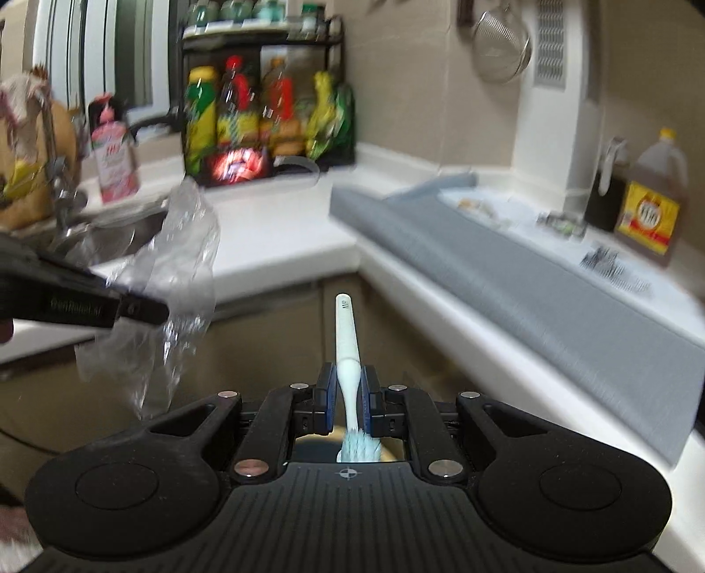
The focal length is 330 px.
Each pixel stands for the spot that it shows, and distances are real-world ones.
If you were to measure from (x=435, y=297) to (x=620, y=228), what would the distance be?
0.487m

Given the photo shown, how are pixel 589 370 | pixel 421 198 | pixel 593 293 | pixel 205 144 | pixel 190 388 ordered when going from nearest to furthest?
pixel 589 370, pixel 593 293, pixel 190 388, pixel 421 198, pixel 205 144

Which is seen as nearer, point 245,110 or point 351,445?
point 351,445

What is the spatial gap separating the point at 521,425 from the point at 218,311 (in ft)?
1.183

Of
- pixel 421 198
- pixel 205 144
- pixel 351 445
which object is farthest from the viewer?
pixel 205 144

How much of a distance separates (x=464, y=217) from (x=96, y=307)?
473 mm

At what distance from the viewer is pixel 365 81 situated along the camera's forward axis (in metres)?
0.657

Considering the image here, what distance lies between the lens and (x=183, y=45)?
0.507 meters

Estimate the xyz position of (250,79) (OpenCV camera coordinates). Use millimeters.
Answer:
(-230, -484, 617)

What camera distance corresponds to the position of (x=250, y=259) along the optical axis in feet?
1.190

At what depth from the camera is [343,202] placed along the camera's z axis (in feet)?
1.393

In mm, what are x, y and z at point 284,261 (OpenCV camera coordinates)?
(-76, -35, 372)

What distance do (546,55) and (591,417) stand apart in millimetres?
665

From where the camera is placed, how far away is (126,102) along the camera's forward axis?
64.4 cm

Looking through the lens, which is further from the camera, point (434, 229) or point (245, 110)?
point (245, 110)

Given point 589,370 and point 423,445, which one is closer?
point 423,445

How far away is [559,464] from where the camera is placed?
0.165ft

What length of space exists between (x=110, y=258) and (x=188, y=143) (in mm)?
315

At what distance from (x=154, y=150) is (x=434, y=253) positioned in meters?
0.783

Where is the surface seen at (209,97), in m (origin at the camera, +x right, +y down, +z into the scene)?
(-0.301, -0.412, 0.565)

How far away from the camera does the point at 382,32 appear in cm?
54.9

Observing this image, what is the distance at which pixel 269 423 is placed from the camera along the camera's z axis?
0.240 ft

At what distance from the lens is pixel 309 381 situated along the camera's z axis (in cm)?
50.5
